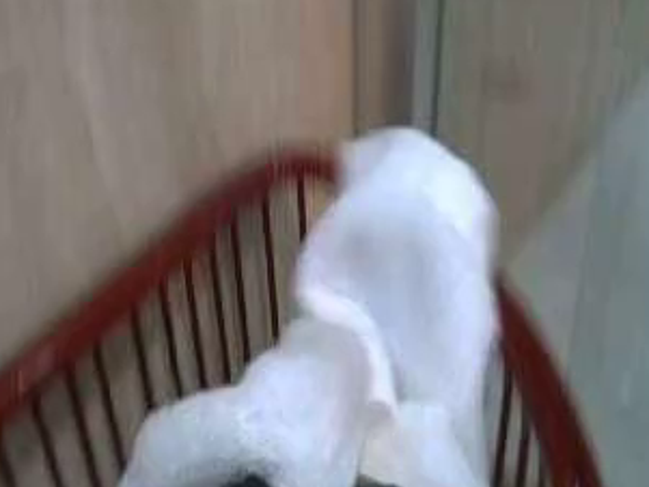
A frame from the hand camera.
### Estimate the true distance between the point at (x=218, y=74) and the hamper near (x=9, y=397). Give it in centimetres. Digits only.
14

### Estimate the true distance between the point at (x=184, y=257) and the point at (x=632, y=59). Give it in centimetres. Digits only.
23

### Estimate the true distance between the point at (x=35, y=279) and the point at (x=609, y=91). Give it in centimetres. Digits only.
28

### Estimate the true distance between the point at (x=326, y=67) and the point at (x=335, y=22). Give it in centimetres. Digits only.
2

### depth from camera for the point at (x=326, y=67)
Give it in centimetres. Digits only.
39

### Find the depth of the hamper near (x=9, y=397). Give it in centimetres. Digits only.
25

